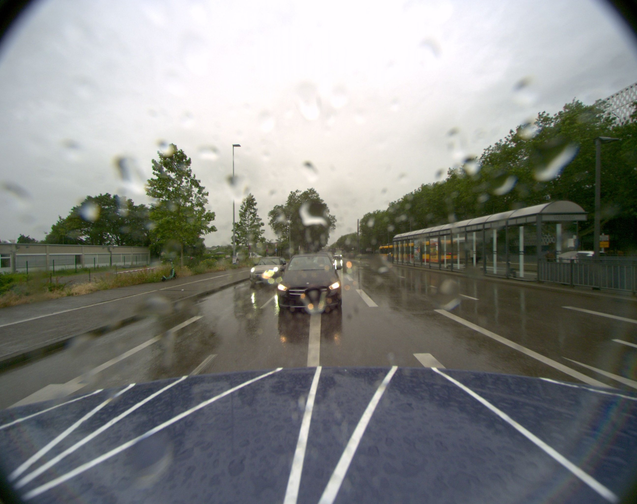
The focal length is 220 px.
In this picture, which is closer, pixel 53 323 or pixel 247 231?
pixel 53 323

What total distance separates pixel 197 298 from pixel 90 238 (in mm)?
78612

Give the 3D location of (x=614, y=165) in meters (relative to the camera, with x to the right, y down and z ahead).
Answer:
(29.67, -8.94, 22.49)

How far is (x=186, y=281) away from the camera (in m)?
12.7

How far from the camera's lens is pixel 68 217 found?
52.9m

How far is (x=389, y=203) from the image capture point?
6441 centimetres

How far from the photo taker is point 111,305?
7.14 metres

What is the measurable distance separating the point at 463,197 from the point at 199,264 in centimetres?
4006

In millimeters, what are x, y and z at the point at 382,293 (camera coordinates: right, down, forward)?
(2442, 1525, 8728)

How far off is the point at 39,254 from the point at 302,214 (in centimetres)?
4284

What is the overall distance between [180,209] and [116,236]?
2631 inches

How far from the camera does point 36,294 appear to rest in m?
8.16

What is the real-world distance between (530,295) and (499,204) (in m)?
40.3

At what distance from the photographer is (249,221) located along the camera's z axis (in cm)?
2768

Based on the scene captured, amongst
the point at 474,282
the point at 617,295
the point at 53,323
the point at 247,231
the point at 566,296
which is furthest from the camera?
the point at 247,231

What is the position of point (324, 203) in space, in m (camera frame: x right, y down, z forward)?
(1.37, -13.86, 61.04)

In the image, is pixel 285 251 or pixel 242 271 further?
pixel 285 251

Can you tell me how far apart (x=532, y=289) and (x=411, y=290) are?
13.5 feet

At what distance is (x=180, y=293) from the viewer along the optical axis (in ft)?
30.2

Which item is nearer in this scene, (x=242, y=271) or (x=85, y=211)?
(x=242, y=271)

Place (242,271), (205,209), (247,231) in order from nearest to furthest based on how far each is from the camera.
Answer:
(205,209) → (242,271) → (247,231)

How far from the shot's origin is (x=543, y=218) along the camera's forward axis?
8.43 metres

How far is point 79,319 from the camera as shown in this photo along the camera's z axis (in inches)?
224
